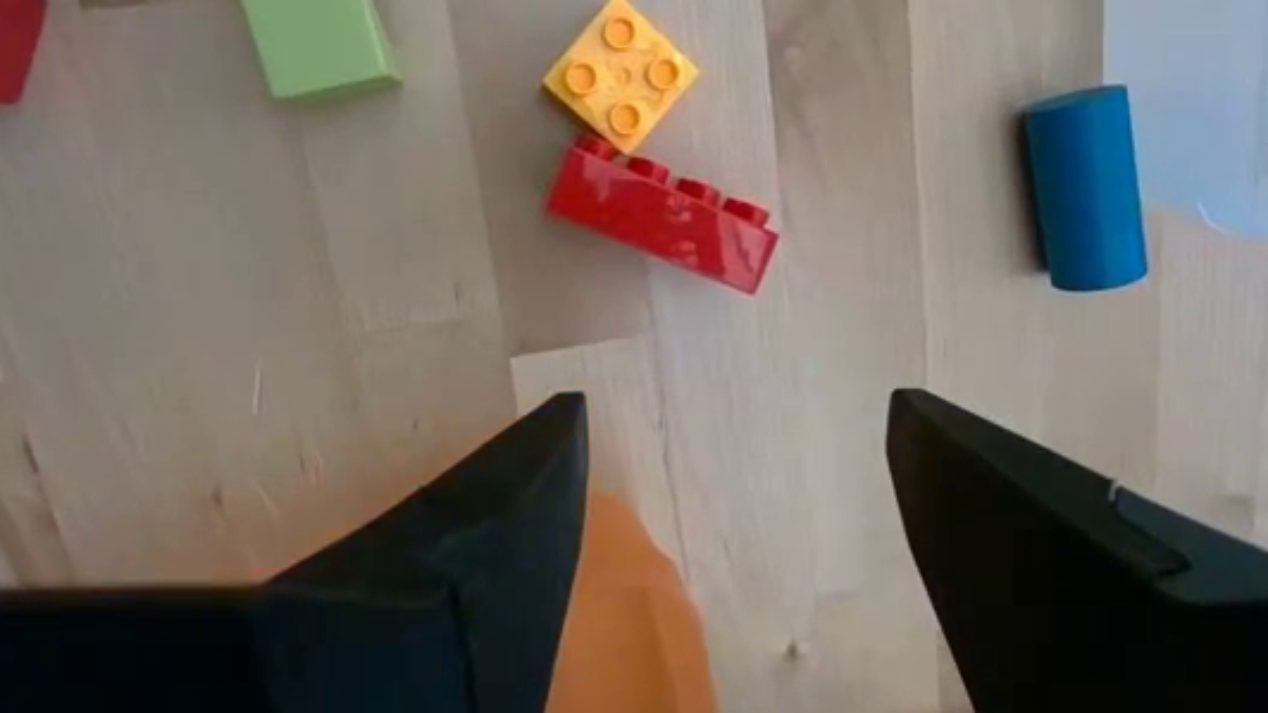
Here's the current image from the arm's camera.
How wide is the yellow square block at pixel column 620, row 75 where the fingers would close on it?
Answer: 3.1 centimetres.
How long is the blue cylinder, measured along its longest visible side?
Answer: 6.3 centimetres.
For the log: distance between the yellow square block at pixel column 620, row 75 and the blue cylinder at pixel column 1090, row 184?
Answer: 15.0 centimetres.
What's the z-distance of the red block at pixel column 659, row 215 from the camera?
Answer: 21.4 centimetres.
